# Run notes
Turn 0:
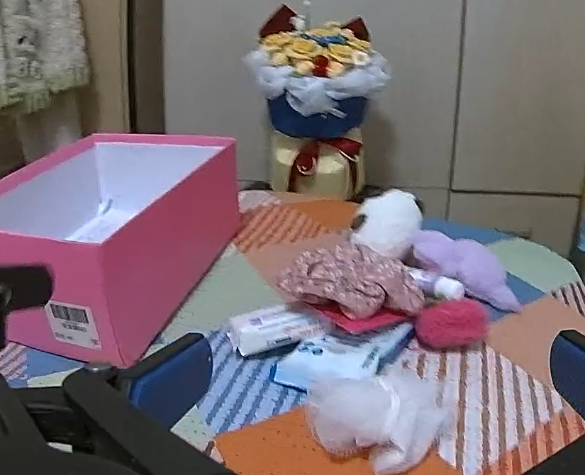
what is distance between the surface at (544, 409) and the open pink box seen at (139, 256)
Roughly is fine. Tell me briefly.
Estimated: 13 in.

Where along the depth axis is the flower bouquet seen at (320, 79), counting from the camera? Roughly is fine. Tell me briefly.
36 in, roughly.

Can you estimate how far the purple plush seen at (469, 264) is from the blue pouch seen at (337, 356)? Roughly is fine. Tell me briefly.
Somewhere around 7 in.

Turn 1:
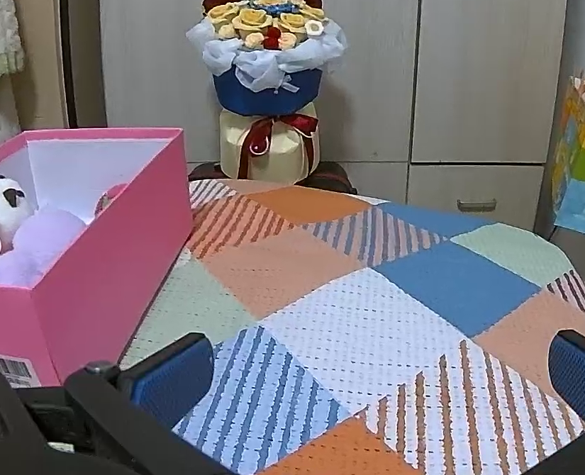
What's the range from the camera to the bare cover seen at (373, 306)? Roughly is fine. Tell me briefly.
About 17 in.

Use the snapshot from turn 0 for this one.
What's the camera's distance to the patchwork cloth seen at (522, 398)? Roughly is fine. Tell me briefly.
It's about 14 in away.

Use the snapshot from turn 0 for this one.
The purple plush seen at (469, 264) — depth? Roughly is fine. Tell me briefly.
Depth: 19 in.

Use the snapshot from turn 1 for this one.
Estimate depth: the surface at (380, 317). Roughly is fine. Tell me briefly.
It's 17 in away.

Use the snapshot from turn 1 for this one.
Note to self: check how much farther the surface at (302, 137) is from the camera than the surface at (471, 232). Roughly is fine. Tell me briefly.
15 in more distance.

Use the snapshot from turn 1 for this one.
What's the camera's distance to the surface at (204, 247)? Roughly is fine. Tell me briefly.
Depth: 21 in.

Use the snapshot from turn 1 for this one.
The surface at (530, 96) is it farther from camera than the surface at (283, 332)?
yep

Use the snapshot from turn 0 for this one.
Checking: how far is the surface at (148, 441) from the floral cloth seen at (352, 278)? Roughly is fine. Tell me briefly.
That's roughly 13 in.

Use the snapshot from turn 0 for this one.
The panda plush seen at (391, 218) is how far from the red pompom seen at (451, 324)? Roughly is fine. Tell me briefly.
That's roughly 6 in.

